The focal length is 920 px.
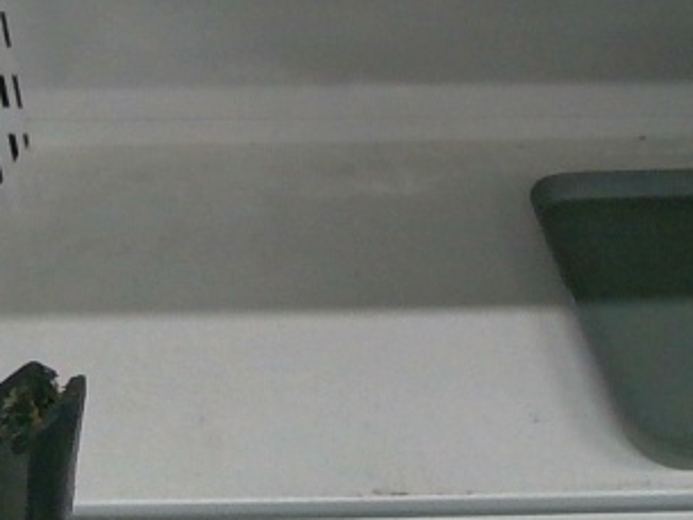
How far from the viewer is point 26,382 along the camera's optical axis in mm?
91

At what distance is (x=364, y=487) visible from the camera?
1.355ft

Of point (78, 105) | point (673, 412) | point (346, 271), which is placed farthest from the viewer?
point (78, 105)

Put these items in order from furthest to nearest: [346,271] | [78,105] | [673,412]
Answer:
[78,105], [346,271], [673,412]

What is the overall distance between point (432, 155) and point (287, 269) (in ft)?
0.56

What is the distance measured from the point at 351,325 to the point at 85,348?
143 mm

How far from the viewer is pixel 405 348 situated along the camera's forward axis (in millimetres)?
490

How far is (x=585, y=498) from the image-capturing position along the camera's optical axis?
408mm

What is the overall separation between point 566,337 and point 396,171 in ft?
0.67

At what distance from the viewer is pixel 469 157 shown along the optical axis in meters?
0.66

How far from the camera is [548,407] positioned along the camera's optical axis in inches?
17.78

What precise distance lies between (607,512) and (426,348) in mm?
125

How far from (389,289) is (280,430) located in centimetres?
12.5

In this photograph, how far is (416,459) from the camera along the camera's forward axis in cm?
42.5

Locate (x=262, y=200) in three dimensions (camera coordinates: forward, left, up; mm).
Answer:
(619, 56, 41)

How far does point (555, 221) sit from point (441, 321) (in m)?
0.13

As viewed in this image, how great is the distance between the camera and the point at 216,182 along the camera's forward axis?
640mm

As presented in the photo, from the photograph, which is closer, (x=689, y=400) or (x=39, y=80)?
(x=689, y=400)

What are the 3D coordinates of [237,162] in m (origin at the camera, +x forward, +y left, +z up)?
(0.661, 0.079, 0.072)

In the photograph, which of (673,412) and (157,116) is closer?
(673,412)

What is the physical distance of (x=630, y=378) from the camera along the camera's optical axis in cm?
46.4

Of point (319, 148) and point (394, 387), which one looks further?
point (319, 148)

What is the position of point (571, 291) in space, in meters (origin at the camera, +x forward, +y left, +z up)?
(0.527, -0.129, -0.017)
